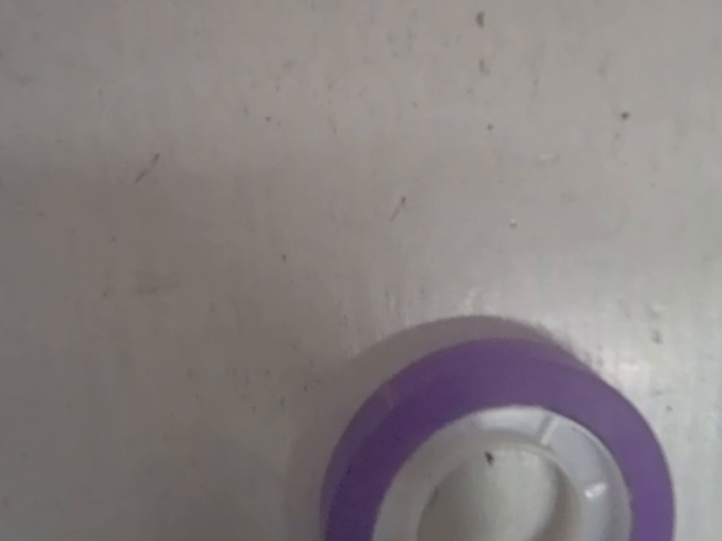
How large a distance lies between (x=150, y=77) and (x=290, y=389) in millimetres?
46

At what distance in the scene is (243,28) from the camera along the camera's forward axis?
90mm

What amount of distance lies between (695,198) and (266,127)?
2.52 inches

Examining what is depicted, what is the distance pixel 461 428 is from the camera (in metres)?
0.106

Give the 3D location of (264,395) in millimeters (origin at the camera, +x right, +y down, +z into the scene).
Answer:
(-14, 17, 103)

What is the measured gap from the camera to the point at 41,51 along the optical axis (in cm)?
8.6

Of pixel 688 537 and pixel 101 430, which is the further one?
pixel 688 537

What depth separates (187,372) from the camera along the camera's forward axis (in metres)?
0.100

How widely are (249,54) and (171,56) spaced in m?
0.011

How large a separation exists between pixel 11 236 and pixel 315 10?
51mm

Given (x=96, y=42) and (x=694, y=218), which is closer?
(x=96, y=42)

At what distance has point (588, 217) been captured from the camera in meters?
0.106

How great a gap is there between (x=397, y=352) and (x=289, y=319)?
0.055 feet

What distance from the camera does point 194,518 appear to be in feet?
0.346

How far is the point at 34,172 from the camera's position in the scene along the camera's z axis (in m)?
0.089

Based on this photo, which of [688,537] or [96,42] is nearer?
[96,42]

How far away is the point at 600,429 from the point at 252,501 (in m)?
0.053

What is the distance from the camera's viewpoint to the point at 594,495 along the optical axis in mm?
115

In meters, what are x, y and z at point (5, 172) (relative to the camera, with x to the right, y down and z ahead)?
(-0.048, -0.012, 0.089)

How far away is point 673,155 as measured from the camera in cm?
10.7

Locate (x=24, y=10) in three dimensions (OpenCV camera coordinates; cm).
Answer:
(-4.4, -3.2, 8.4)
